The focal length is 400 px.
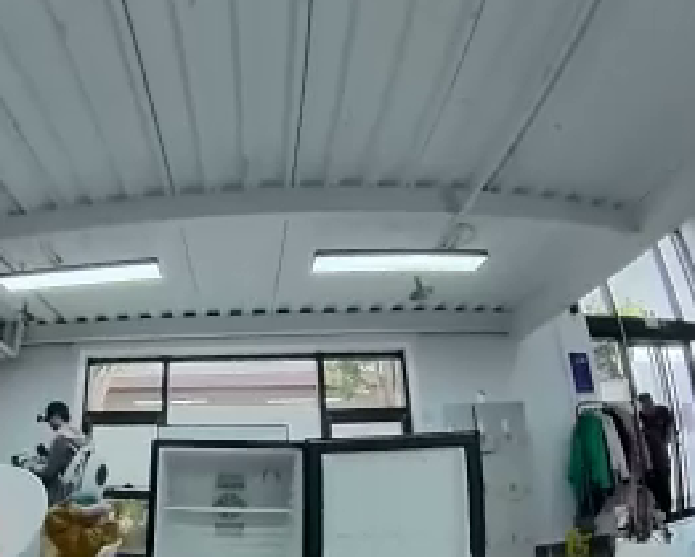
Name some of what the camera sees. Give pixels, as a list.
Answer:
- plate (1, 497)
- glass-door fridge (232, 521)

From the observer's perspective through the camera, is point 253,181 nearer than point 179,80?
No

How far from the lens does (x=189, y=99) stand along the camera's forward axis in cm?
186.4

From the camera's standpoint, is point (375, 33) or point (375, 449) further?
point (375, 33)

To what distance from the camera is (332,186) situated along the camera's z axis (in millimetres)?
2601

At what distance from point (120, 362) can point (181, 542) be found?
11.393 ft

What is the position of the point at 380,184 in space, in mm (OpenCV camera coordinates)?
(217, -582, 2708)

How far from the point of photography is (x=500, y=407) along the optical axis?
4.248 metres

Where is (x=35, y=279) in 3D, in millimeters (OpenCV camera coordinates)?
(-1978, -90, 2099)

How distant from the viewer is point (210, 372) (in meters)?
3.973

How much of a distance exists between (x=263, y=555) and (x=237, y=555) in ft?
0.255

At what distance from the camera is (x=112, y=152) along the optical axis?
1.953 metres

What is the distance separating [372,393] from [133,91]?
11.787 feet

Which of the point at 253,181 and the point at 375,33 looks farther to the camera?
the point at 253,181

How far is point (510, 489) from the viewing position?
372.7 cm

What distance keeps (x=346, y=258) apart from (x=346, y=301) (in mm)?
1526

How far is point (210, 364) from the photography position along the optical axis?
157.97 inches

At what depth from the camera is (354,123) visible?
2.262 metres
